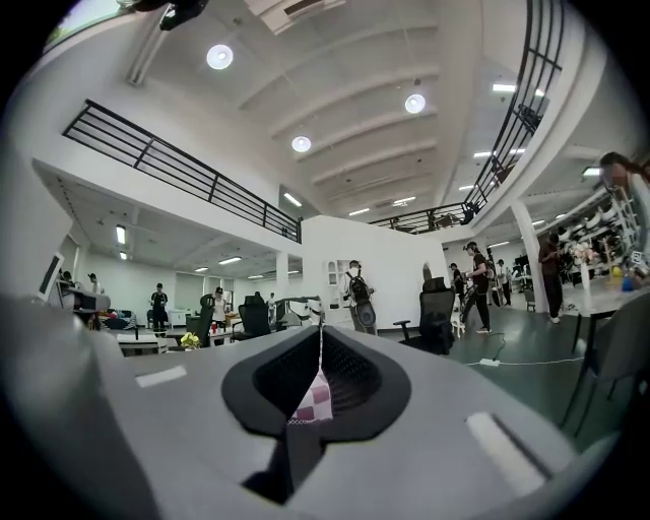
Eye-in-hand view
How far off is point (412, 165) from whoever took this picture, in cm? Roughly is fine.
354
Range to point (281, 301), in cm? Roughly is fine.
275
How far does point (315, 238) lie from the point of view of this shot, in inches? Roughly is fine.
141
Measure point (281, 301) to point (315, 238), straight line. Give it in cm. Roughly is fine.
163
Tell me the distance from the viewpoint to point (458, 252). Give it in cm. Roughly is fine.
303
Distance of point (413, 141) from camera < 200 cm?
no
